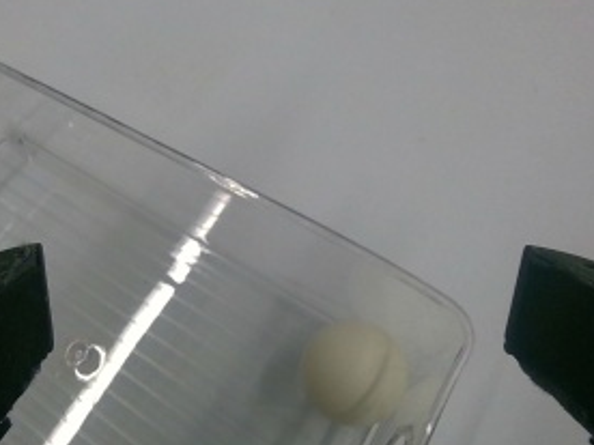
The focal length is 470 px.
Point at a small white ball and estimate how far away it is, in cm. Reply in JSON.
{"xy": [351, 372], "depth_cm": 16.8}
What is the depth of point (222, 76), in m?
0.286
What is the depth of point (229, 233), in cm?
24.3
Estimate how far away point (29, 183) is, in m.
0.265
